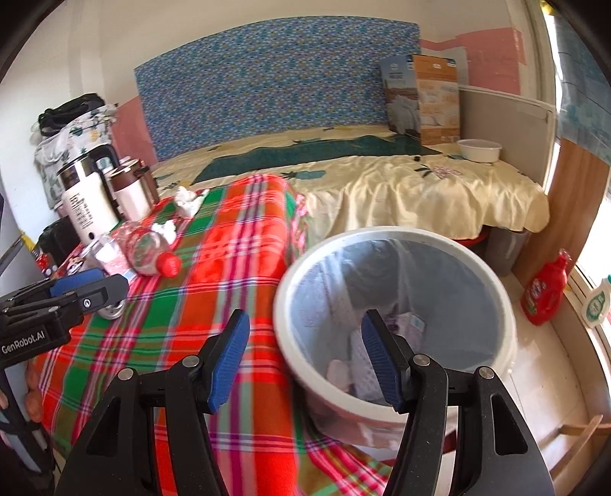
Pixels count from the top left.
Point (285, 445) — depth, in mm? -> 125 millimetres.
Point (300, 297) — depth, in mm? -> 250 millimetres.
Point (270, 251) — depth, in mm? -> 289 millimetres.
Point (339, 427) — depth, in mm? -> 176 millimetres.
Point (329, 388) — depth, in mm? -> 146 millimetres.
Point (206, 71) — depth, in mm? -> 1064 millimetres.
